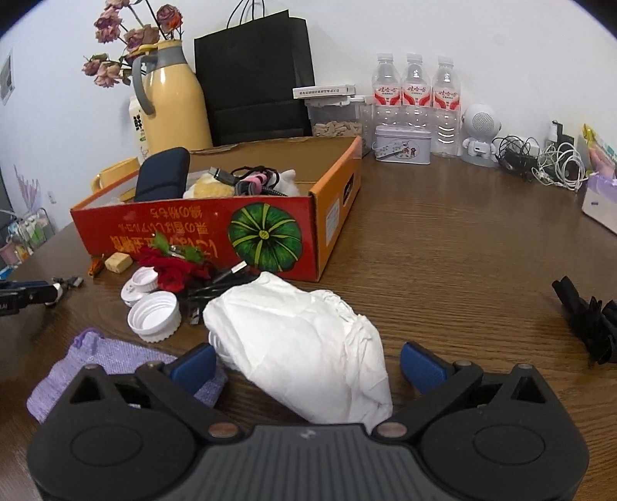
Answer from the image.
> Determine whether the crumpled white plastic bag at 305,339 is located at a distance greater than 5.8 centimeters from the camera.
yes
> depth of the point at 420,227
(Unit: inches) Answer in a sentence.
The distance between the lens and the point at 420,227 is 10.9 inches.
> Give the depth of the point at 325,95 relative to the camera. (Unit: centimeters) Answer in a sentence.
The point at 325,95 has a depth from the camera of 42.7 centimeters.
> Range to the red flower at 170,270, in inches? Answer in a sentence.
The red flower at 170,270 lies at roughly 7.6 inches from the camera.
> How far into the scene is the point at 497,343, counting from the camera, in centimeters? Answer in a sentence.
The distance from the camera to the point at 497,343 is 15.1 centimeters.
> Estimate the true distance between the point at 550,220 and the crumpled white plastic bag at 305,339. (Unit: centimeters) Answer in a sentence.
The Euclidean distance from the point at 550,220 to the crumpled white plastic bag at 305,339 measures 37.8 centimeters.
